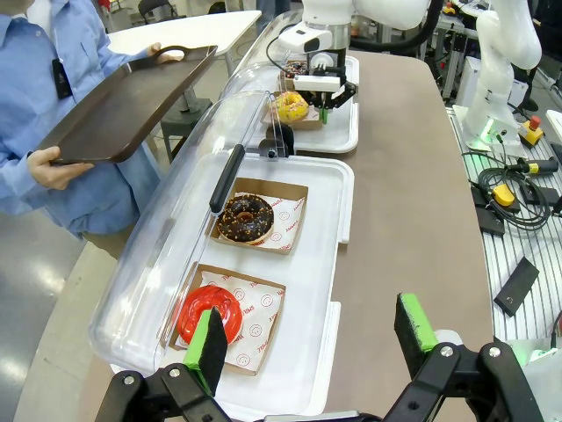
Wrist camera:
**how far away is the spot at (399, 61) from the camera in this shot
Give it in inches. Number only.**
40.4

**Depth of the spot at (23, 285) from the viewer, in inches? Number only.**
56.4

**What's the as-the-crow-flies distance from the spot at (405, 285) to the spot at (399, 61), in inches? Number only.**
36.2

